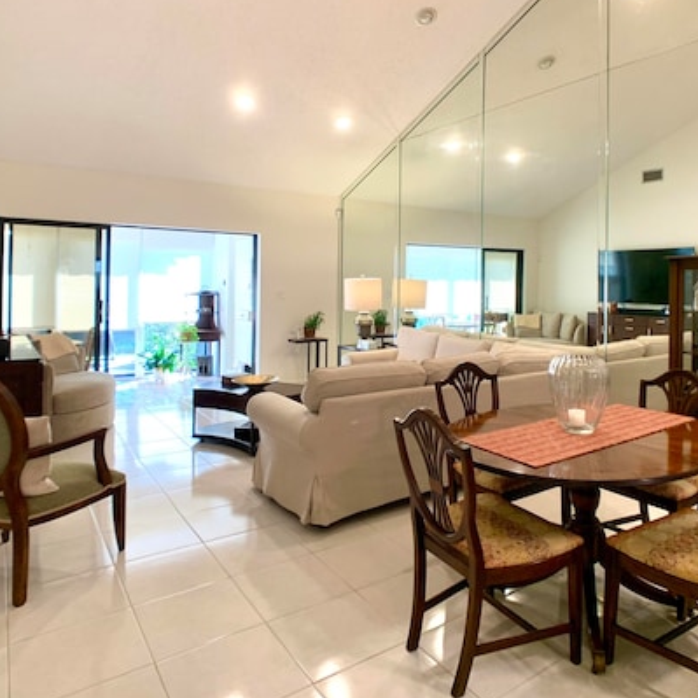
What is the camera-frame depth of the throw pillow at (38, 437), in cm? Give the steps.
Edges: (31, 416), (40, 495)
Real size parallel to the image plane ≈ 34.9 cm
Size in pixels = √((40 − 31)² + (495 − 416)²) = 80 px
Focal length ≈ 540 px
Distance from the camera = focal length × real size ÷ size in pixels = 540 × 34.9 ÷ 80 = 235.6 cm
